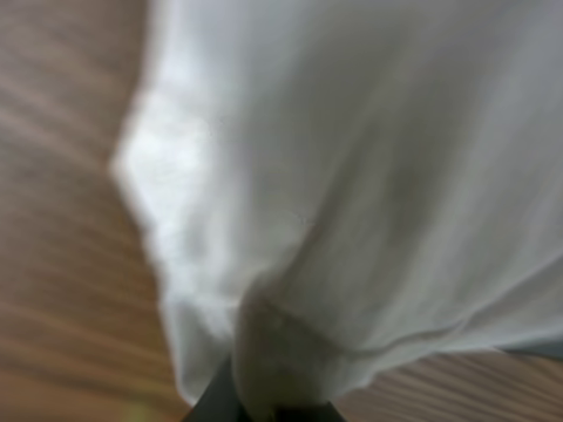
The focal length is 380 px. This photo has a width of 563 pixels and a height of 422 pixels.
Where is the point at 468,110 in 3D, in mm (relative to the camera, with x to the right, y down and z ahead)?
(42, -22, 86)

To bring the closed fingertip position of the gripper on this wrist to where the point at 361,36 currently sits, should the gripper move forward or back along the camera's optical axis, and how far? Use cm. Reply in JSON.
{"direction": "back", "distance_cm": 2.1}

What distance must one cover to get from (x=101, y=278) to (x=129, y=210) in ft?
0.092

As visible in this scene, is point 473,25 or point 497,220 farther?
point 497,220

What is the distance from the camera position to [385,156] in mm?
93

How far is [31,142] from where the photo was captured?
81mm

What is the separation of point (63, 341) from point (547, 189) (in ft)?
0.507

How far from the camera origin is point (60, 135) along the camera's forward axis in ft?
0.264

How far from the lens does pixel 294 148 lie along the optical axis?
89 millimetres

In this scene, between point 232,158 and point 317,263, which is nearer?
point 232,158

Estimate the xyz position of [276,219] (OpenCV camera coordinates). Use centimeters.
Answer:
(-0.1, 0.2, 10.0)

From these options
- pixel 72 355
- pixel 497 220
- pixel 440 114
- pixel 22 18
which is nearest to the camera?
pixel 22 18

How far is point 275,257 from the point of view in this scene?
10.6 cm

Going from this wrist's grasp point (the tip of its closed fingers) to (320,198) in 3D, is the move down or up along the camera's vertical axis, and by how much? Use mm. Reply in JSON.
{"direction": "up", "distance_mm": 37}

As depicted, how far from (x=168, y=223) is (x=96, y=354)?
69mm

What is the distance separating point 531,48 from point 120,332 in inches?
5.37

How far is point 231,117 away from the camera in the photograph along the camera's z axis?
0.269 ft

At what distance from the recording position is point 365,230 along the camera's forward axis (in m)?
0.106

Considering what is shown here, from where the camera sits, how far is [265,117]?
0.272 ft

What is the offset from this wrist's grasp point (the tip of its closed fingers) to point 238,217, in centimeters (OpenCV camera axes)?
(-0.7, -3.2, 0.3)

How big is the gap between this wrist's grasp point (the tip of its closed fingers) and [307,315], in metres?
0.028

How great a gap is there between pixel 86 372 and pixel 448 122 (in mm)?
146

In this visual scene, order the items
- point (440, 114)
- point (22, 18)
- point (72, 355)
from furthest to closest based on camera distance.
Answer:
point (72, 355), point (440, 114), point (22, 18)

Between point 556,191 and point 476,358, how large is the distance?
8.2cm

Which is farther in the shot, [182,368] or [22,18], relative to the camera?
[182,368]

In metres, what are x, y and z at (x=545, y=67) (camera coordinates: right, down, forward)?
(0.056, -0.030, 0.082)

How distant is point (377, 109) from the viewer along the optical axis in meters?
0.085
